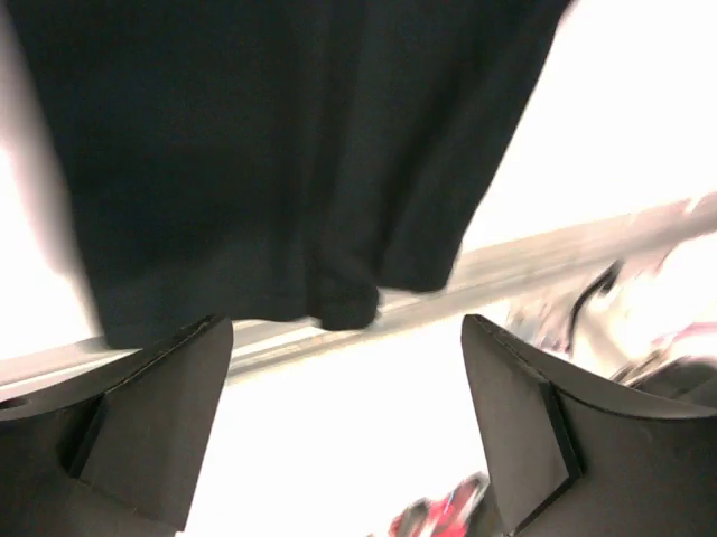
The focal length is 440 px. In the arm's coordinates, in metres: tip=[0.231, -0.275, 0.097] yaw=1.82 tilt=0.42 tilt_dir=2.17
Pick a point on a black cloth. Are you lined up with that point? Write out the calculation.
Black cloth: at (275, 159)
Spot straight below the gripper: (276, 193)
Gap right in the picture ≈ 0.002 m
Gap up in the picture ≈ 0.018 m
Picture right, in the arm's axes = (cos(yaw), sin(yaw)) = (cos(1.82), sin(1.82)) = (-0.247, 0.969)
Picture up, in the arm's axes = (-sin(yaw), cos(yaw)) = (-0.969, -0.247)
Move = gap right × picture right + gap up × picture up = 0.002 × (-0.247, 0.969) + 0.018 × (-0.969, -0.247) = (-0.018, -0.003) m
Goal = tip + move = (0.231, -0.275) + (-0.018, -0.003) = (0.213, -0.278) m
Length of the move = √((-0.018)² + (-0.003)²) = 0.018 m
Lined up (within 0.02 m)? 0.018 < 0.02, so yes
